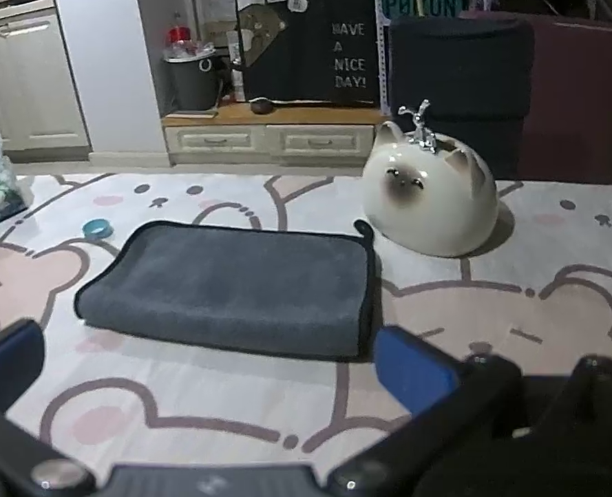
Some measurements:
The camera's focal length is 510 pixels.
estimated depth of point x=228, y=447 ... 393 mm
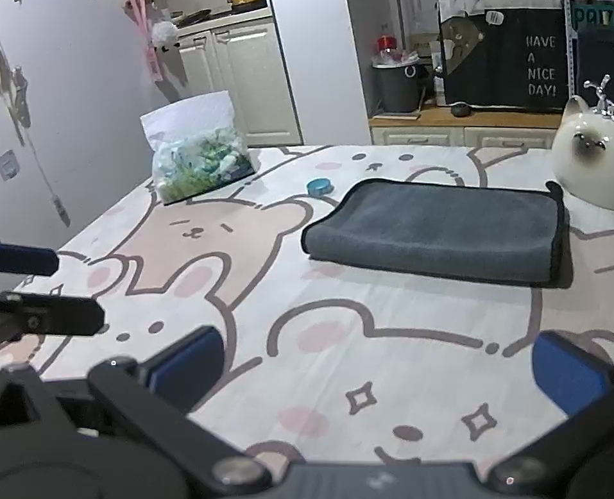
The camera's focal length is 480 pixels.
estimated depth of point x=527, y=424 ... 326 mm
